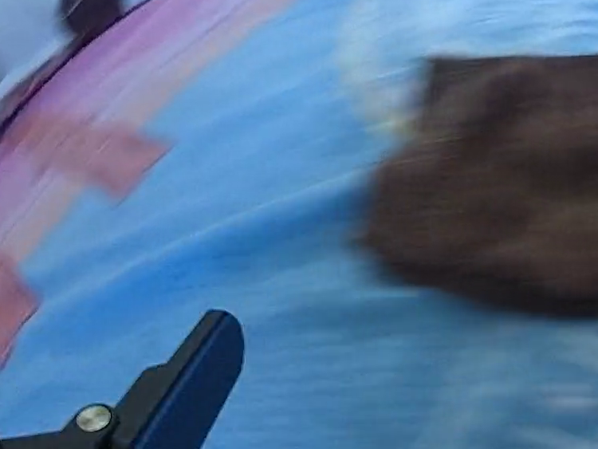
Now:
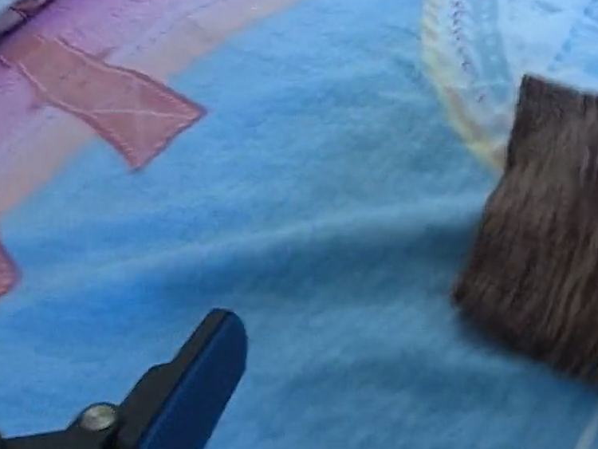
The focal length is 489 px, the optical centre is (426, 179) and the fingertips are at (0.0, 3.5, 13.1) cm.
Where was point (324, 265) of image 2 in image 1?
[262, 241]
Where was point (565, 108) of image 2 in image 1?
[464, 75]
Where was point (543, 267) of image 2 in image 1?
[438, 209]
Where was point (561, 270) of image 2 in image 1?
[456, 209]
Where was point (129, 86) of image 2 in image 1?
[112, 139]
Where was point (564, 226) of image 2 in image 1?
[457, 171]
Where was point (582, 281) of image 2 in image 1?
[476, 214]
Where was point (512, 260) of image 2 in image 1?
[410, 208]
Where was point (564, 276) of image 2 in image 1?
[458, 213]
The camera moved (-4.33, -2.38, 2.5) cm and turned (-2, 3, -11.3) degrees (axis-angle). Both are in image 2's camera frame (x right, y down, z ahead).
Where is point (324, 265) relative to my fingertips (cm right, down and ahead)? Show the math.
Same point in image 1: (262, 241)
Lens distortion: small
Without the rotation = (262, 241) rotated by (2, -3, 11.3) degrees = (226, 188)
Shift in x = 226 − 324 = -98 px
Pixels from centre = 226 − 426 = -200 px
Depth = (focal length × move right − pixels from centre × move ahead) / shift = (489 × (-4.33) − (-200) × 2.5) / (-98) = (-2117.37 − (-500)) / (-98) = -1617.37 / (-98) = 16.5 cm
Right of the camera ≈ -3.6 cm
Down from the camera ≈ 3.0 cm
From the fingertips = (right, down, depth) − fingertips = (-3.6, 3.0, 16.5) − (0.0, 3.5, 13.1) = (-3.6, -0.5, 3.4) cm
Would the fingertips close on that exact spot? no
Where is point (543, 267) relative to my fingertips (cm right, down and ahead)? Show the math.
Same point in image 1: (438, 209)
Lens distortion: small
Without the rotation = (438, 209) rotated by (2, -3, 11.3) degrees = (408, 191)
Shift in x = 408 − 543 = -135 px
Pixels from centre = 408 − 426 = -18 px
Depth = (focal length × move right − pixels from centre × move ahead) / shift = (489 × (-4.33) − (-18) × 2.5) / (-135) = (-2117.37 − (-45)) / (-135) = -2072.37 / (-135) = 15.4 cm
Right of the camera ≈ 3.8 cm
Down from the camera ≈ 2.9 cm
From the fingertips = (right, down, depth) − fingertips = (3.8, 2.9, 15.4) − (0.0, 3.5, 13.1) = (3.8, -0.6, 2.3) cm
Would the fingertips close on that exact spot? no
